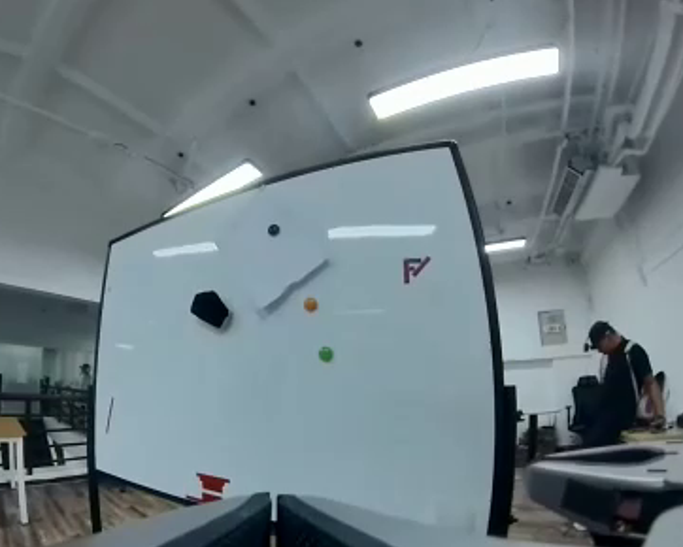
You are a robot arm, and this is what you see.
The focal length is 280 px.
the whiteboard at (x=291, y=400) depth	32 cm.
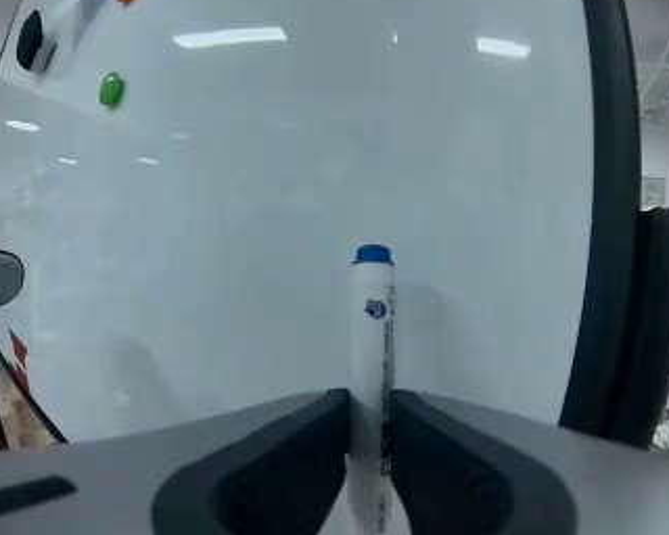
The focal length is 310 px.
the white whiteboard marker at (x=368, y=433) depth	11 cm.
